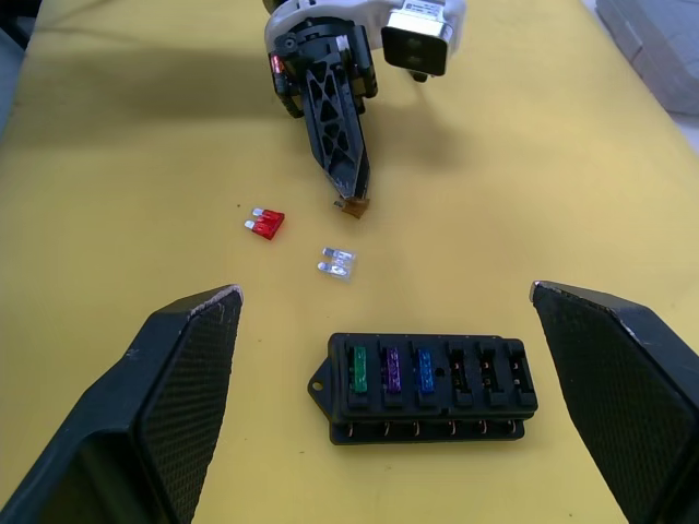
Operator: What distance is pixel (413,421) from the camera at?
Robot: around 182 millimetres
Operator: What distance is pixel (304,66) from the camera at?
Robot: around 247 millimetres
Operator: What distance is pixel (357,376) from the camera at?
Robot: around 179 millimetres
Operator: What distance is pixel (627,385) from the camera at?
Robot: around 69 millimetres
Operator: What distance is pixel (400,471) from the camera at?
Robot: around 193 millimetres
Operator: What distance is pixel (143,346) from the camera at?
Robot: around 68 millimetres
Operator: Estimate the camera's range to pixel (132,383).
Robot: around 61 millimetres
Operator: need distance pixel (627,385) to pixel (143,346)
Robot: around 79 millimetres
